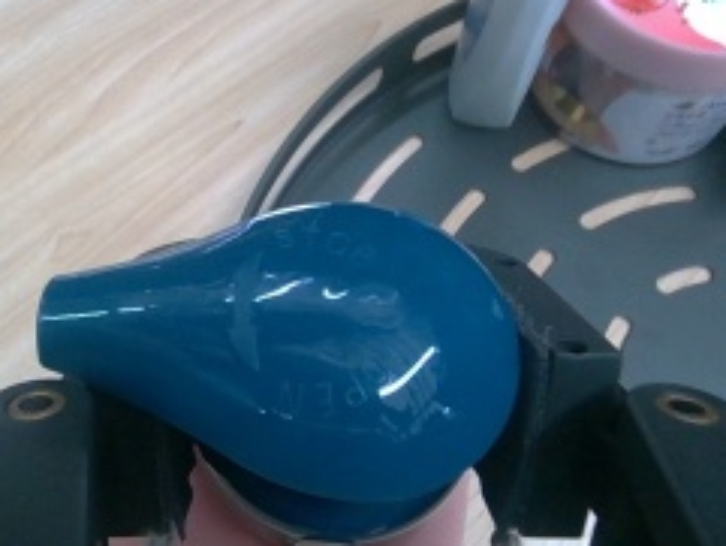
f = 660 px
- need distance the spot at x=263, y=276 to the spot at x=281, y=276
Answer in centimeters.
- 0.2 centimeters
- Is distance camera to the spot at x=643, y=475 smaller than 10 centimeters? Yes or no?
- Yes
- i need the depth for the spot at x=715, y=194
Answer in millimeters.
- 319 millimeters
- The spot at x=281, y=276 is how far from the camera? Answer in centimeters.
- 7.6 centimeters
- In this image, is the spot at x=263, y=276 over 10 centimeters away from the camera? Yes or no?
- No
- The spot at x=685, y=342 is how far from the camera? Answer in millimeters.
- 285 millimeters
